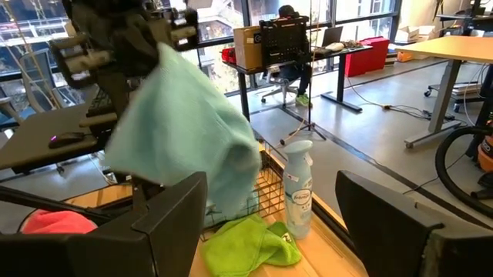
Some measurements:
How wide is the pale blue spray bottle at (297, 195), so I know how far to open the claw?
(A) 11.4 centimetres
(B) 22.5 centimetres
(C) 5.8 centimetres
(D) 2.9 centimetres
C
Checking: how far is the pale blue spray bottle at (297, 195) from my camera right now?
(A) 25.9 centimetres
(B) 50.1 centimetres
B
